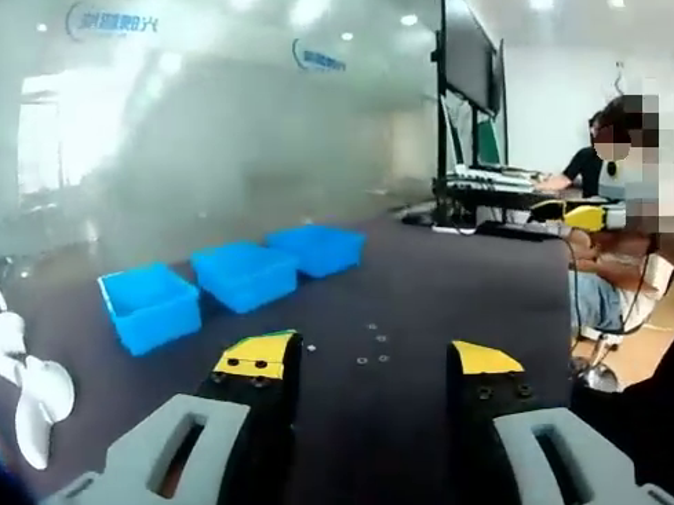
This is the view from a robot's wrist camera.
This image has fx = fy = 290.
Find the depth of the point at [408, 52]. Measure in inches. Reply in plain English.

Close to 44.9 in.

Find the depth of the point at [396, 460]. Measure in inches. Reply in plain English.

Close to 6.6 in.

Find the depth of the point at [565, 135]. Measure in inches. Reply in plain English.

Close to 97.4 in.

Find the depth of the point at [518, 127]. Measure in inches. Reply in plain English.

Close to 114.1 in.

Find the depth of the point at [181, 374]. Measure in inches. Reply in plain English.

Close to 10.1 in.

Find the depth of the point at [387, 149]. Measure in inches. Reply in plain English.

Close to 45.6 in.

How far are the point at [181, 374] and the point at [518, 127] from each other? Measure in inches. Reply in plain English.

Roughly 155.3 in.

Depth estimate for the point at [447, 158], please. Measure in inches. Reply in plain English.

Its depth is about 39.5 in.

